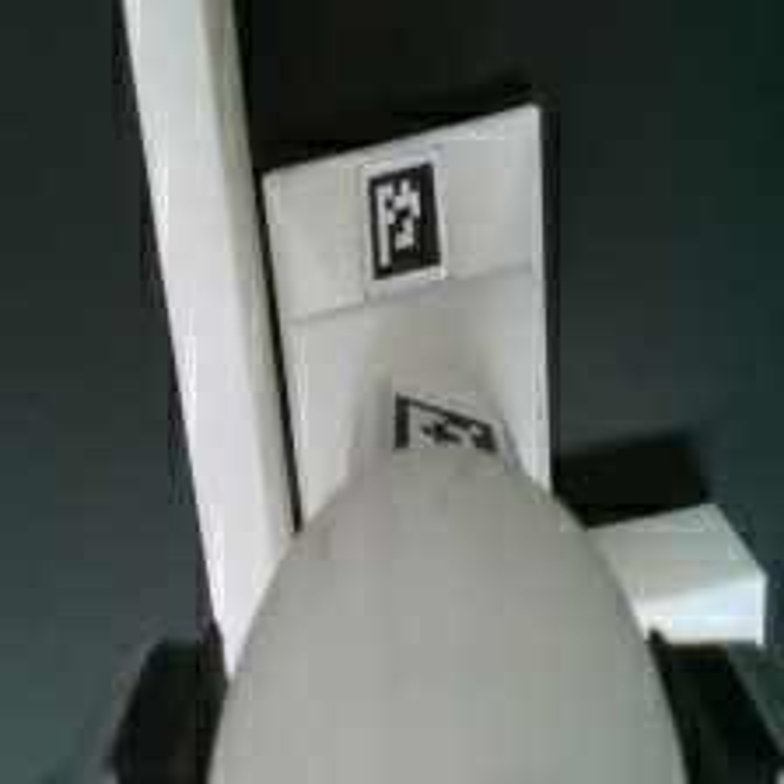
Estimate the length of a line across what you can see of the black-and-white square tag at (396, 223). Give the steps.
Real span ~ 2.3 cm
Edge pixels: (366, 225), (443, 222)
Span in the image = sqrt((443 - 366)**2 + (225 - 222)**2) = 77 px
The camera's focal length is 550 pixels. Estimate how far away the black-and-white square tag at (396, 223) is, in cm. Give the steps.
Distance from the camera = focal length * real span / span in the image = 550 * 2.3 / 77 = 16.4 cm
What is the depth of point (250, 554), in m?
0.170
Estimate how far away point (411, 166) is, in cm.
16.7
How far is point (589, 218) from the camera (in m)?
0.182
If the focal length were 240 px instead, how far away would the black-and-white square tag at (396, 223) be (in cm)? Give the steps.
Distance from the camera = focal length * real span / span in the image = 240 * 2.3 / 77 = 7.2 cm
